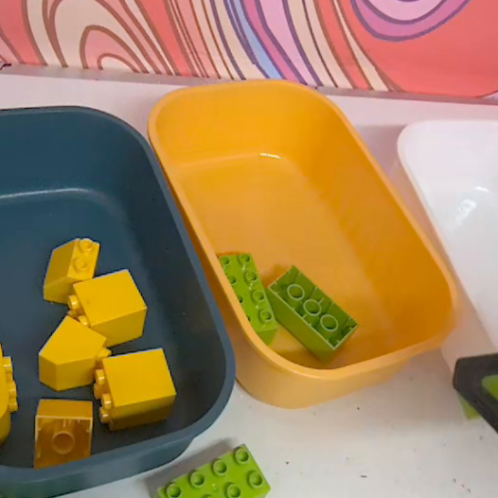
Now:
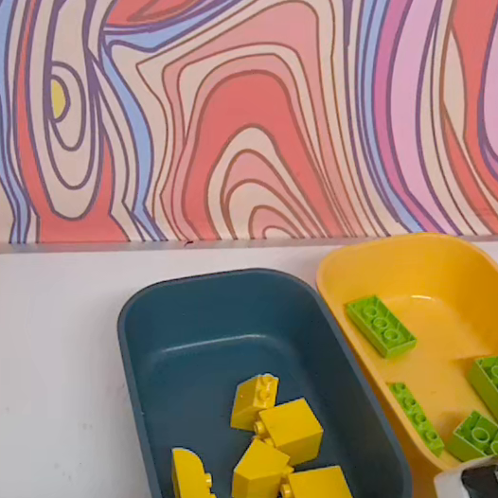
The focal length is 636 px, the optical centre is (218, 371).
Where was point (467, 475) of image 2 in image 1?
moved
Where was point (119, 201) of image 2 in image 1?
out of view
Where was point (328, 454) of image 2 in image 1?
[151, 335]
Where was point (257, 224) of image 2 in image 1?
[91, 50]
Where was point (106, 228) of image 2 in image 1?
out of view
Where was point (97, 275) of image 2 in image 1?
out of view
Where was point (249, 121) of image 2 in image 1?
out of view
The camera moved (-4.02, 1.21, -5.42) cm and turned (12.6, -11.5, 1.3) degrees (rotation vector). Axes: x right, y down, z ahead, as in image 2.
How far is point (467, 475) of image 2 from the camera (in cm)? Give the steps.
Match in image 1: it moved, so can't triangulate
Depth by eye ≈ 30.9 cm
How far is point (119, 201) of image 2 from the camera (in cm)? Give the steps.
Match in image 1: out of view, so can't triangulate
Depth by eye ≈ 65.8 cm
